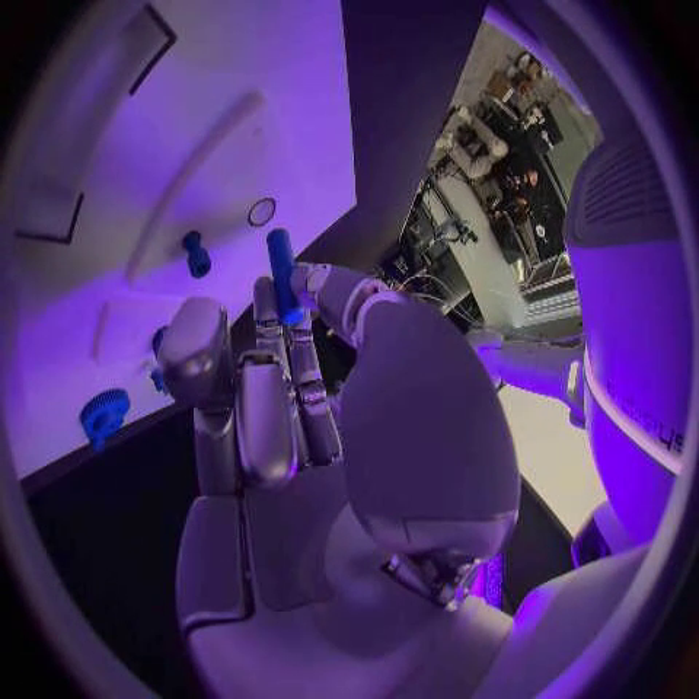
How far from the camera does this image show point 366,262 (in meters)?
0.477

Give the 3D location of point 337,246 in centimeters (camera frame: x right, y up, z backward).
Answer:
(-1.0, 12.2, -28.3)

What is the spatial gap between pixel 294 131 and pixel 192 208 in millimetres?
67

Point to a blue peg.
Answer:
(283,277)

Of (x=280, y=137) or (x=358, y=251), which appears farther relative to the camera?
(x=358, y=251)

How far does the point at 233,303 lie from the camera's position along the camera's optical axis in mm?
196

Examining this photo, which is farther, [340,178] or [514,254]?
[514,254]

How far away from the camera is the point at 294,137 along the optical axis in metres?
0.090

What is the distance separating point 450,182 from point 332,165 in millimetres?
2914

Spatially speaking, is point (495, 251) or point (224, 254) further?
point (495, 251)

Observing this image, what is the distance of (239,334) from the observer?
28.4cm

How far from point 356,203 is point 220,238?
6.23 inches

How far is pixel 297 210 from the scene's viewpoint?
0.150 meters

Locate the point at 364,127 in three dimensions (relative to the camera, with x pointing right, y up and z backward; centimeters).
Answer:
(1.6, 13.6, -11.4)

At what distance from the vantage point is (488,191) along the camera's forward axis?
1.562 m

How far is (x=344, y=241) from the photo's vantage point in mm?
280

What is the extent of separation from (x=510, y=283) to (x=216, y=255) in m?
3.120

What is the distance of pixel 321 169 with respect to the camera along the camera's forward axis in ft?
0.421
